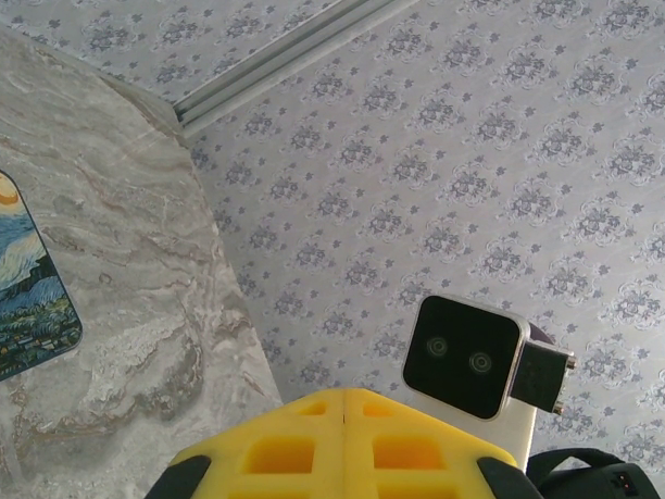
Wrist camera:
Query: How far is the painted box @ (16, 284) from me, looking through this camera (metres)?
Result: The camera is 0.259 metres from the painted box @ (16, 284).
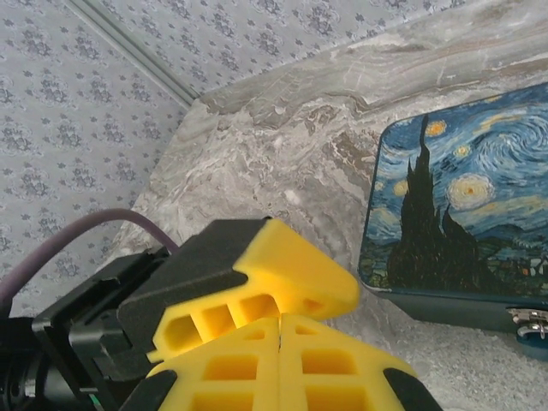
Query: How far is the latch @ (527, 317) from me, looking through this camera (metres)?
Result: The camera is 0.156 metres from the latch @ (527, 317).
